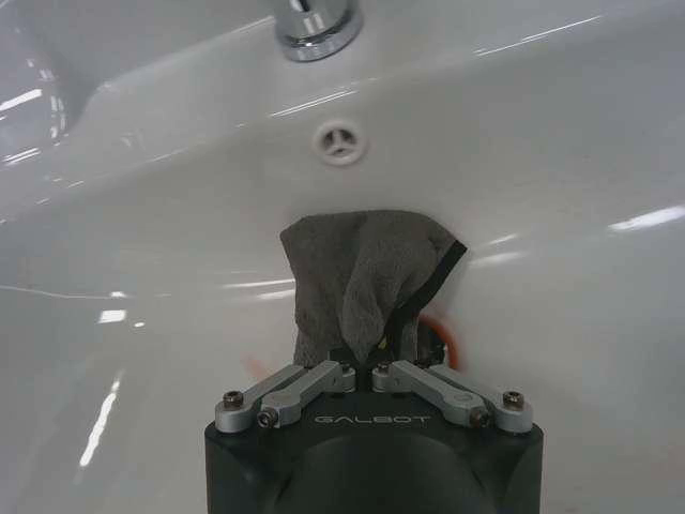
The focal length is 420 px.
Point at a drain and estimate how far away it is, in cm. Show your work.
Position in the image: (338, 144)
Edges: (313, 142), (366, 142)
Apparent size = 366 - 313 = 53 px
Actual size ~ 2.8 cm
Distance = focal length * actual size / apparent size = 420 * 2.8 / 53 = 22.2 cm
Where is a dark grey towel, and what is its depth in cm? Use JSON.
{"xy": [369, 268], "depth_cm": 19.8}
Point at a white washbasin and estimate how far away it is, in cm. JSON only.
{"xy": [524, 123], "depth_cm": 20.1}
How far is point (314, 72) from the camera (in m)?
0.218
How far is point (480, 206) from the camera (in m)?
0.232
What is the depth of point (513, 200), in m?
0.227
